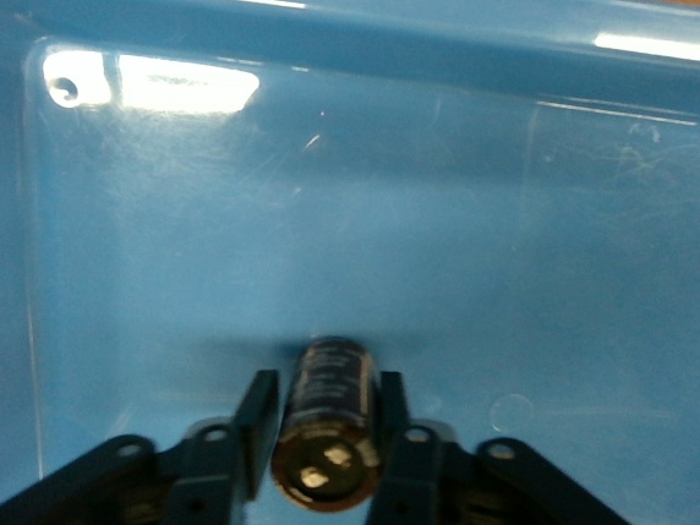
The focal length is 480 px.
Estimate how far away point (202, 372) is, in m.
0.168
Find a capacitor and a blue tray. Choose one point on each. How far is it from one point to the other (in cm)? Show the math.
Capacitor: at (326, 458), depth ≈ 12.5 cm
Blue tray: at (236, 154), depth ≈ 14.8 cm
Offset across the image ≈ 8.9 cm
Depth offset = 14.8 - 12.5 = 2.3 cm
Straight-line distance = sqrt(offset across the image^2 + depth offset^2) = sqrt(8.9^2 + 2.3^2) = 9.2 cm
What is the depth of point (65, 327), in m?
0.163
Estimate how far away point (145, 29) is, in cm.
13.0
